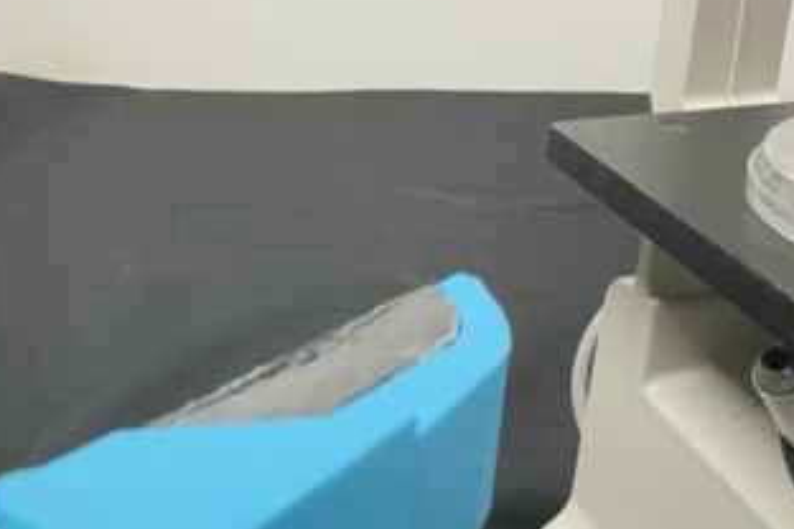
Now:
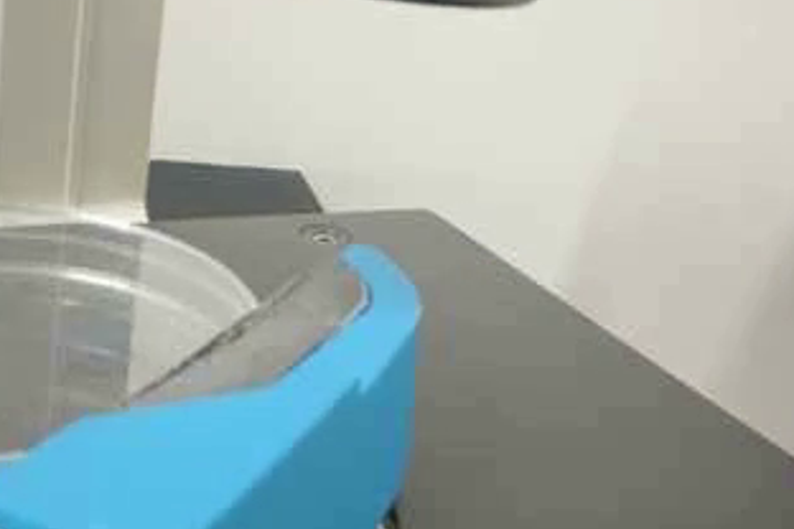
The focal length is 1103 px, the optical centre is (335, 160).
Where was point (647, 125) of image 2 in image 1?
out of view
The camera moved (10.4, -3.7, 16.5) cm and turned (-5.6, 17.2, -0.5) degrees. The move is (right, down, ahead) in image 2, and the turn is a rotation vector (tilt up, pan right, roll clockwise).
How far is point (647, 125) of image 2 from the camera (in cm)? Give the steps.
Match in image 1: out of view, so can't triangulate
Depth ≈ 46.8 cm
